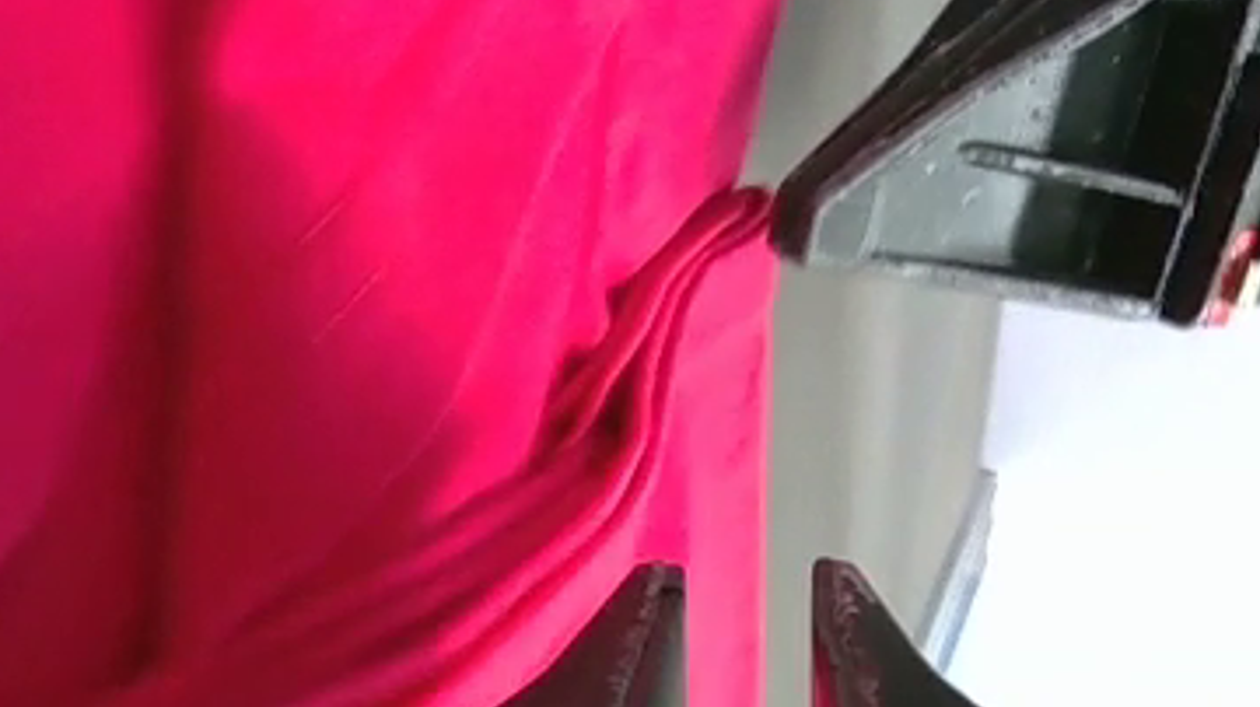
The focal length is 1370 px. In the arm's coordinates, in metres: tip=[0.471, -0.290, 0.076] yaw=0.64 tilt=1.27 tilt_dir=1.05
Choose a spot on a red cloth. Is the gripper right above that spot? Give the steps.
Red cloth: pixel (183, 19)
Where the gripper would land: (447, 533)
Error right in the picture ≈ -0.021 m
Error up in the picture ≈ 0.063 m
Picture right, in the arm's axes = (cos(yaw), sin(yaw)) = (cos(0.64), sin(0.64)) = (0.802, 0.597)
Picture up, in the arm's axes = (-sin(yaw), cos(yaw)) = (-0.597, 0.802)
Move = error right × picture right + error up × picture up = -0.021 × (0.802, 0.597) + 0.063 × (-0.597, 0.802) = (-0.054, 0.038) m
New position = tip + move = (0.471, -0.290) + (-0.054, 0.038) = (0.417, -0.252) m
Length of the move = √((-0.054)² + 0.038²) = 0.066 m
Lined up (within 0.02 m)? 0.066 ≥ 0.02, so no
